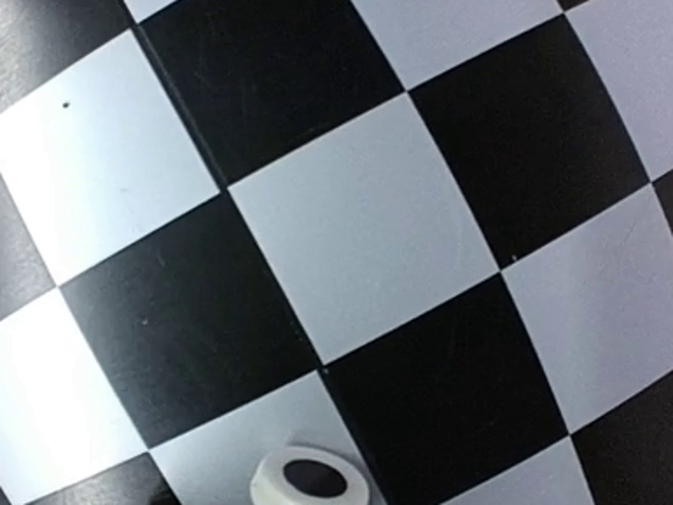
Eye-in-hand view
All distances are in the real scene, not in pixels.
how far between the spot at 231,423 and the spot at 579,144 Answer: 2.9 in
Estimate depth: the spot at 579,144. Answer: 3.6 in
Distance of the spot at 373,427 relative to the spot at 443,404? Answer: 0.5 in
